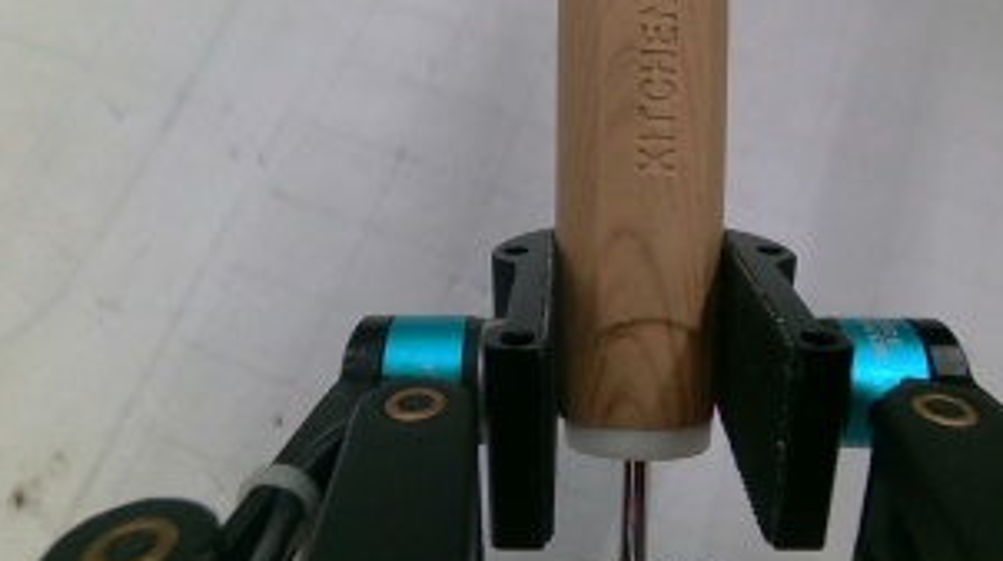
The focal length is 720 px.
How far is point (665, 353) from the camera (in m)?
0.080
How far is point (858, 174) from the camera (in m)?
0.183
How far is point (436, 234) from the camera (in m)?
0.170
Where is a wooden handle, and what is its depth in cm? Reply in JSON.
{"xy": [642, 31], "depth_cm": 8.2}
